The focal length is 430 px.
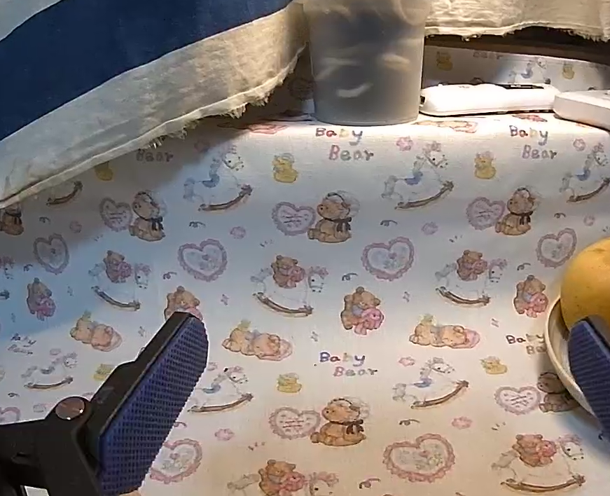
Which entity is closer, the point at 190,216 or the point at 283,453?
the point at 283,453

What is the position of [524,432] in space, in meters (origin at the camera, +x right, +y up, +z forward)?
(0.116, -0.108, 0.202)

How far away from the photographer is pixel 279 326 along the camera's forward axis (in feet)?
1.014

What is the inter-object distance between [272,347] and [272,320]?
2.1 centimetres

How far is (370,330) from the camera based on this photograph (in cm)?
30.4

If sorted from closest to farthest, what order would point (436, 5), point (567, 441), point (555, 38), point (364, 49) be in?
point (567, 441), point (364, 49), point (436, 5), point (555, 38)

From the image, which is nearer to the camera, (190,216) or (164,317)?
(190,216)

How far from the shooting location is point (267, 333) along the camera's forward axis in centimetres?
30.7

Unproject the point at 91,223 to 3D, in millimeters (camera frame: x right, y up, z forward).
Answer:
(-164, 14, 299)

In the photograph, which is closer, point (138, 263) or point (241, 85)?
point (241, 85)

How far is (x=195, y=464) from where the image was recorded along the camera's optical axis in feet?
0.676

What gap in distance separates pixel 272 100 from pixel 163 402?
0.270 metres

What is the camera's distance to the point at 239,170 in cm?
27.5

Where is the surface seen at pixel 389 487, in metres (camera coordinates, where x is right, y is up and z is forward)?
(0.035, -0.120, 0.186)

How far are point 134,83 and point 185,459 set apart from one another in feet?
0.687

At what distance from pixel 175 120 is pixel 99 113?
0.049 meters

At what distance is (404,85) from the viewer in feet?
0.889

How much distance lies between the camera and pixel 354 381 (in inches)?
10.36

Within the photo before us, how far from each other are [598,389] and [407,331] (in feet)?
0.727

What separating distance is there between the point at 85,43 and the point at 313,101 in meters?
0.178

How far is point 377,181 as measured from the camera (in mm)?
273

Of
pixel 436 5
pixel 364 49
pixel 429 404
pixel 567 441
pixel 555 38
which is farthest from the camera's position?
pixel 555 38

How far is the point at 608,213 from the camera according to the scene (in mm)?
278
